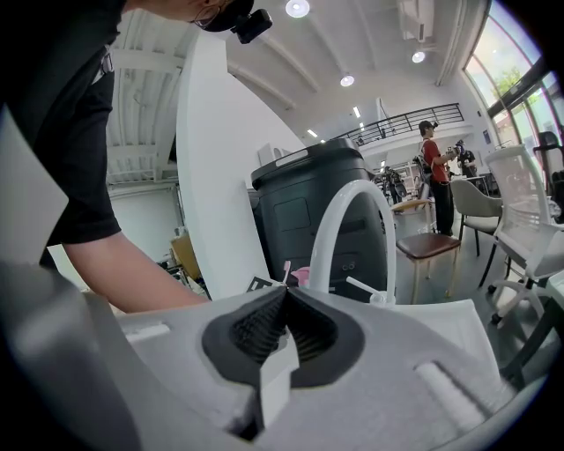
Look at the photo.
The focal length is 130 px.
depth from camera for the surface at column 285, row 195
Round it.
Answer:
56 centimeters.
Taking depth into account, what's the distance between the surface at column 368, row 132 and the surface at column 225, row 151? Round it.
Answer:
643 centimeters.
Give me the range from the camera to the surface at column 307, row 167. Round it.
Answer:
50 centimeters.
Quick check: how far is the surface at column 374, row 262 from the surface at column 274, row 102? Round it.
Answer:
638 centimeters.
